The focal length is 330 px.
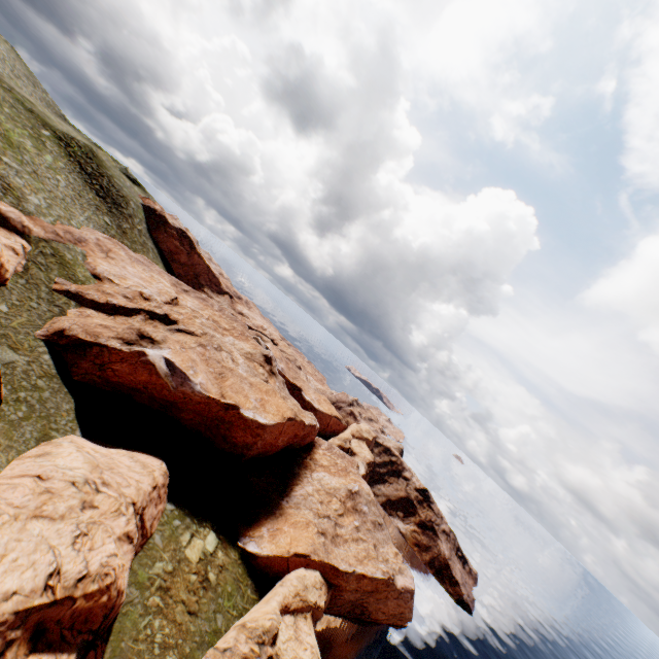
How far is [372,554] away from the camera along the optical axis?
40.2m

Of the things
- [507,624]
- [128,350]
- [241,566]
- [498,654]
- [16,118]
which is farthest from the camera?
[507,624]

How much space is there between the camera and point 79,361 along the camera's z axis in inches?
1125

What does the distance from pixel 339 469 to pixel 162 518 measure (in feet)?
108

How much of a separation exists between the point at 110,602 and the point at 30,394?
1543cm

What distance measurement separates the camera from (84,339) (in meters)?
28.8

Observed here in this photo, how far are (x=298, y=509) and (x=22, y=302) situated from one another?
35.8 meters

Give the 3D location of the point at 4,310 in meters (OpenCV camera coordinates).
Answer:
(-25.76, -1.51, 26.12)

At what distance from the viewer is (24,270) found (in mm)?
30234

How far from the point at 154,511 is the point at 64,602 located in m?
10.8

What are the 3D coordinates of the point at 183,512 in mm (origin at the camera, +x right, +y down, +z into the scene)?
(-13086, 16415, 29594)

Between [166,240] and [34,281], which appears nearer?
[34,281]

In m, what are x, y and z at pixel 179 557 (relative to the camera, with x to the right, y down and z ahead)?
(-11.94, 18.18, 26.27)

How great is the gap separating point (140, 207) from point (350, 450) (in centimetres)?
6447

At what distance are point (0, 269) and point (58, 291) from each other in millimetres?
5478

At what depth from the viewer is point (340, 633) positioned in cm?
3597

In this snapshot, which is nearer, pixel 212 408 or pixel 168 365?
pixel 168 365

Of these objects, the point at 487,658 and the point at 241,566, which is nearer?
the point at 241,566

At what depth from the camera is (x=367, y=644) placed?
3750cm

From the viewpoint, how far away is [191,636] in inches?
901

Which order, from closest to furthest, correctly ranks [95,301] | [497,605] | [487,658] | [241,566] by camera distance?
[241,566] < [95,301] < [487,658] < [497,605]

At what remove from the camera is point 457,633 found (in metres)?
53.4

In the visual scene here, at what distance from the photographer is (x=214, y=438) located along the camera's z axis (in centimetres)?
3922
